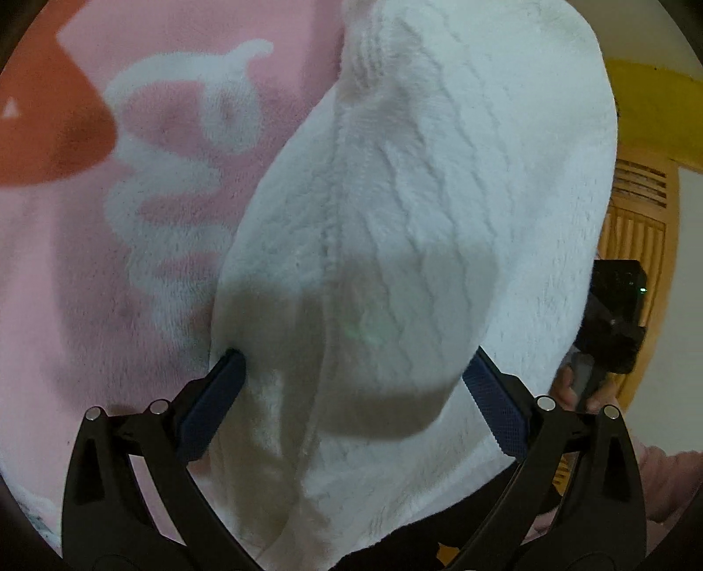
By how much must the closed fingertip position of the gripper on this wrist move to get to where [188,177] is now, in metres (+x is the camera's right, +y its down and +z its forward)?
(-0.053, -0.067, -0.057)

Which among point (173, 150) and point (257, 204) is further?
point (257, 204)

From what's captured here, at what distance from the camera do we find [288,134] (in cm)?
9.2

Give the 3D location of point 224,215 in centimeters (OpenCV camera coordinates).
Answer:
(-4.4, -2.1, 8.6)

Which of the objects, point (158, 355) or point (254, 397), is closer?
point (158, 355)

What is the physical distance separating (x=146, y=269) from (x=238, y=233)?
0.036m

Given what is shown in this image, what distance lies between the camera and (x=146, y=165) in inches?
2.47

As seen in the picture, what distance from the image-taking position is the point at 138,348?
0.239 feet

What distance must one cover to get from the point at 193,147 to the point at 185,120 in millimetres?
11

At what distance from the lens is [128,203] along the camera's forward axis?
6.2 centimetres

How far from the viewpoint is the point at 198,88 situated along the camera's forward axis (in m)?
0.065

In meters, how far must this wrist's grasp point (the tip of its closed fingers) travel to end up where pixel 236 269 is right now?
0.067

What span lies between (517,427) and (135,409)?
0.452 feet

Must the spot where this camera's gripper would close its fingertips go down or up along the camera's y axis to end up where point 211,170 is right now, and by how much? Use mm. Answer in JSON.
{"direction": "up", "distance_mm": 70}

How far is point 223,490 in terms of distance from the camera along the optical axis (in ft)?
0.324

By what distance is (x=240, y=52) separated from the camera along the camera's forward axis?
68 mm

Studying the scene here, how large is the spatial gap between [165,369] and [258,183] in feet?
0.258

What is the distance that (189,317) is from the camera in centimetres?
8.5

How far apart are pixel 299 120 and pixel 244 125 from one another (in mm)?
23

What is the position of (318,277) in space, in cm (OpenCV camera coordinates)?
(-1.2, 0.1, 9.6)

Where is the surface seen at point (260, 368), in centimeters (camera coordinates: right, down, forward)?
(-3.6, 3.7, 10.0)

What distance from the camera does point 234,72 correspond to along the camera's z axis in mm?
70

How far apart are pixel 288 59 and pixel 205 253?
8.1cm

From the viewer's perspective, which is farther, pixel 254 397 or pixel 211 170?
pixel 254 397
